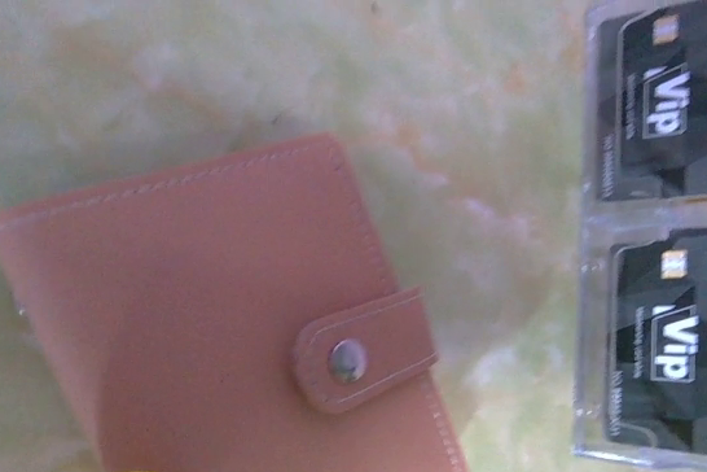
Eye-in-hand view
A curtain drawn sideways across the camera's view hides the black VIP card at (x=667, y=62) sooner than the reddish-brown leather wallet. Was it drawn from the left or right? Return JSON.
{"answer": "right"}

Should I advise someone starting from the black VIP card at (x=667, y=62) to search to the right in the image for the reddish-brown leather wallet? Return JSON.
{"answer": "no"}

Compared with the reddish-brown leather wallet, does the black VIP card at (x=667, y=62) need the focus ring turned more toward minimum focus? Return JSON.
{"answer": "no"}

If two balls were rolled at equal speed straight from the camera, one to the reddish-brown leather wallet and one to the black VIP card at (x=667, y=62), which object would be hit later, the reddish-brown leather wallet or the black VIP card at (x=667, y=62)? Return JSON.
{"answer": "the black VIP card"}

